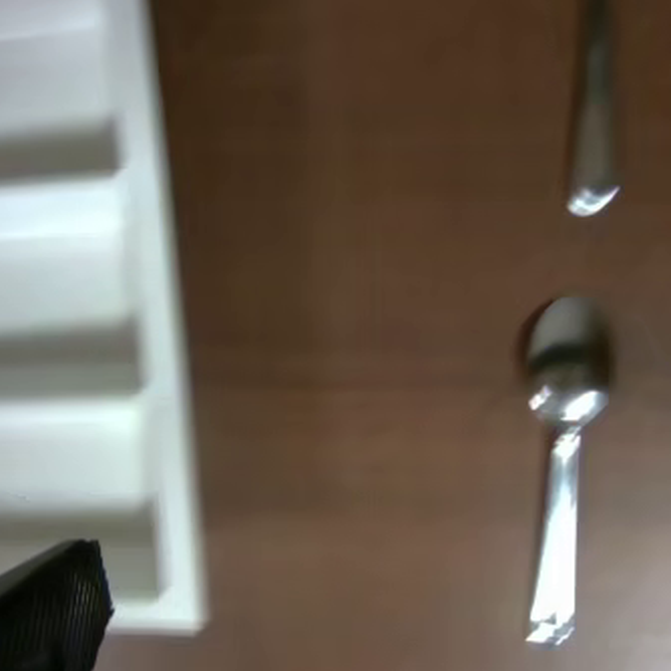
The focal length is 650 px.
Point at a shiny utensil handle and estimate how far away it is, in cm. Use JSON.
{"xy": [551, 611], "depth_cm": 34.9}
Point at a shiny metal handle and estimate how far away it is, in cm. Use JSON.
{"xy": [597, 183], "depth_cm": 32.3}
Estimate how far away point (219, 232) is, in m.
0.346
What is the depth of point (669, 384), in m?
0.330
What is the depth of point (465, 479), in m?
0.347
